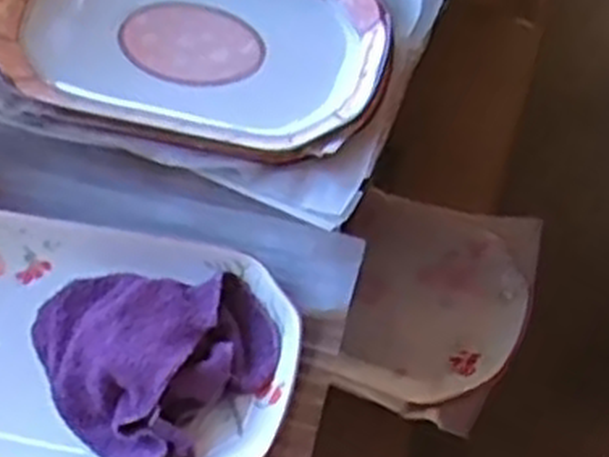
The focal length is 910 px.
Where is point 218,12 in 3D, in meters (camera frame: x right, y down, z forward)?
(-0.059, -0.154, 0.691)

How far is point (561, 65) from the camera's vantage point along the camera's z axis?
1.264 m

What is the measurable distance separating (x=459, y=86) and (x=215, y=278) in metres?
0.444

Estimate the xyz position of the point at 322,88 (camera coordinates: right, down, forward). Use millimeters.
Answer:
(14, -97, 651)

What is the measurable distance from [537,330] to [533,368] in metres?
0.048

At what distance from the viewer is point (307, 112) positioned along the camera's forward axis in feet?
2.128

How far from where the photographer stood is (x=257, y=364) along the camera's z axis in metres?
0.619

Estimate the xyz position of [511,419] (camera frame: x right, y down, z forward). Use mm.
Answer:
(240, 222, 1031)

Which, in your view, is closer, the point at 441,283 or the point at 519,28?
the point at 441,283

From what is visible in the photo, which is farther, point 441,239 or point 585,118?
point 585,118

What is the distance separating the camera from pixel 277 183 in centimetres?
62.2

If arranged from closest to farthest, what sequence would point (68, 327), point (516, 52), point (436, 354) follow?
point (68, 327) < point (436, 354) < point (516, 52)

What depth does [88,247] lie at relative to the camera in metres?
0.674

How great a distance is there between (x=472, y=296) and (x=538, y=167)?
0.509m

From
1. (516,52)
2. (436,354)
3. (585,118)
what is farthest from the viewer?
(585,118)

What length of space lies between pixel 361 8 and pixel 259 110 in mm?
101

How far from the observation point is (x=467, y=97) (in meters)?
0.967

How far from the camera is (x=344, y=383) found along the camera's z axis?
31.18 inches

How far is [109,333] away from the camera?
1.956ft

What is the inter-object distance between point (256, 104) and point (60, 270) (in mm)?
180

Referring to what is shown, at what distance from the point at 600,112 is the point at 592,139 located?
41mm

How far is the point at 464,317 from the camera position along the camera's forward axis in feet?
2.687
